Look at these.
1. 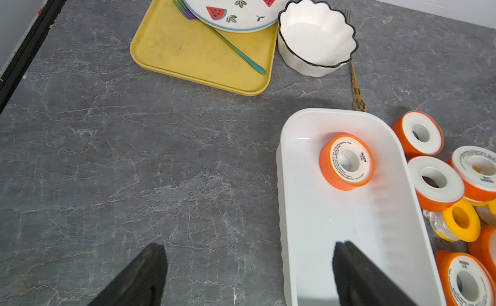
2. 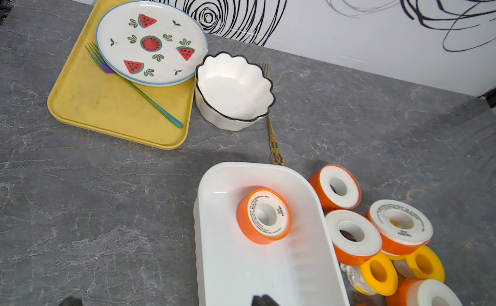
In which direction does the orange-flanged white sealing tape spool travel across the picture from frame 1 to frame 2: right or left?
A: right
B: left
B
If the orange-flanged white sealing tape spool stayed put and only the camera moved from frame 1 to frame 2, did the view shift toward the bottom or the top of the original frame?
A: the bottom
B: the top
B
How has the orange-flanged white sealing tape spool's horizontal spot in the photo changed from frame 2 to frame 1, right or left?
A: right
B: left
A
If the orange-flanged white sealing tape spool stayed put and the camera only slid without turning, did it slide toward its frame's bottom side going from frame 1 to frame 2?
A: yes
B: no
B
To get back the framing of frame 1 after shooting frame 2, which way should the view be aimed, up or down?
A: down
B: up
A
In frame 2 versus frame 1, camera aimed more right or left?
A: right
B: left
A
